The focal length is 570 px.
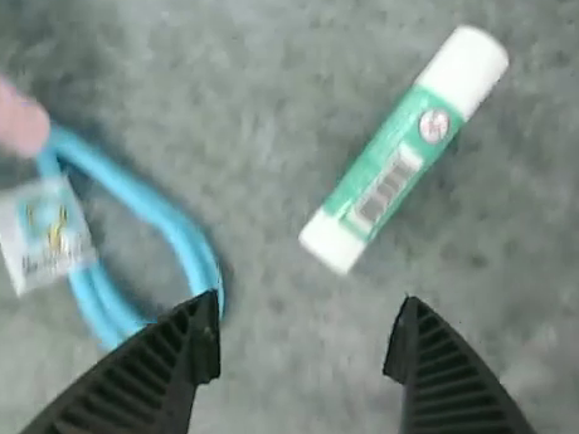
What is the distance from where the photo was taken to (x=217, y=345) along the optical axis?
0.402 ft

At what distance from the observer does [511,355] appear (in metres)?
0.197

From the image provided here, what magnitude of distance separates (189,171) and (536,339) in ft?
0.432

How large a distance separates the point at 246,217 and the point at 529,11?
0.116 meters

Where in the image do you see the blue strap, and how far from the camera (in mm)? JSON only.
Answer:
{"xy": [127, 254], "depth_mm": 192}

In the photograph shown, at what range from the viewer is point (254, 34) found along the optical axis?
189 millimetres

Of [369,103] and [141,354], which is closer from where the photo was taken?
[141,354]

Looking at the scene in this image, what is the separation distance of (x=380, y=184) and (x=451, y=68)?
43 mm

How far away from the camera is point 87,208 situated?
190 millimetres

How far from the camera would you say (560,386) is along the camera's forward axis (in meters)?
0.198

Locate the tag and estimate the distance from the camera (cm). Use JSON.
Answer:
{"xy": [40, 235], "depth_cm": 19.0}

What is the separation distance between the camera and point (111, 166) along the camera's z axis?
0.188m

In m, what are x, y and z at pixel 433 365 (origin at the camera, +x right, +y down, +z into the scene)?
(0.027, 0.028, 0.107)

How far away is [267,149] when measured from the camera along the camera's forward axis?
19.2 centimetres

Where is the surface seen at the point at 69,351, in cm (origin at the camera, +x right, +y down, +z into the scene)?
(-7.6, 4.6, 19.3)

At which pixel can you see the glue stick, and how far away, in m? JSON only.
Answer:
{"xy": [403, 149], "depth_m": 0.183}

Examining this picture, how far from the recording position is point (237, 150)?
19.1 centimetres

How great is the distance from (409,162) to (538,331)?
0.244ft

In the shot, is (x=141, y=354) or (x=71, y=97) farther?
(x=71, y=97)
